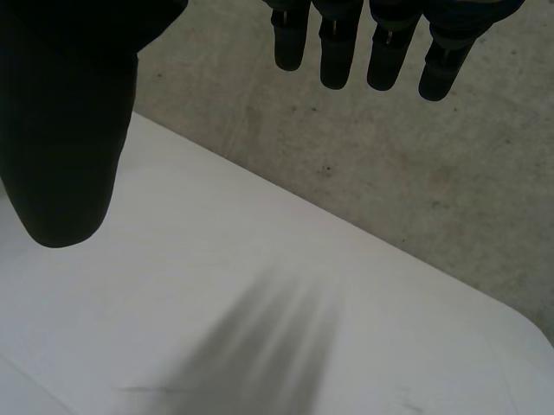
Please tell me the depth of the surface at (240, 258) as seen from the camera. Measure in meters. 0.395
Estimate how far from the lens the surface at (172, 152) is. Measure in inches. 24.6
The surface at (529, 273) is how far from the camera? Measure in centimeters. 59.3
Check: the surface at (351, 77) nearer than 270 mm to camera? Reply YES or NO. NO.
